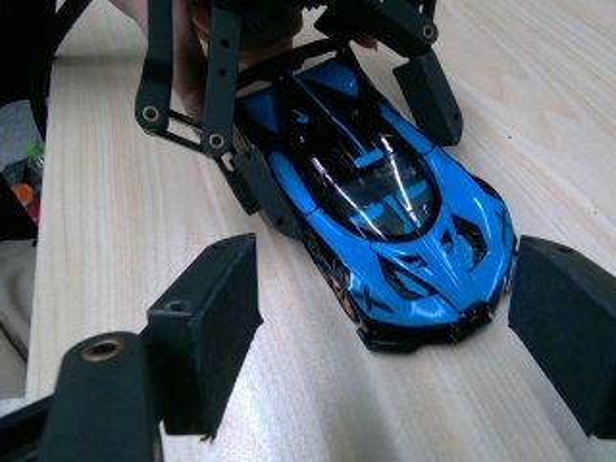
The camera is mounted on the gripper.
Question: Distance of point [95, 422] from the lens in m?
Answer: 0.052m

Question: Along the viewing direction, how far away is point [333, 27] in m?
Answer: 0.176m

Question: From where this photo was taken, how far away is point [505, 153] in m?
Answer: 0.185m

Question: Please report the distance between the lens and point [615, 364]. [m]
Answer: 0.062m

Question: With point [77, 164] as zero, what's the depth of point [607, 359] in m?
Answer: -0.167m

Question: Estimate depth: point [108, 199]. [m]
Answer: 0.211m

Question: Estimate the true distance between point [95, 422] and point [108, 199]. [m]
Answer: 0.178m

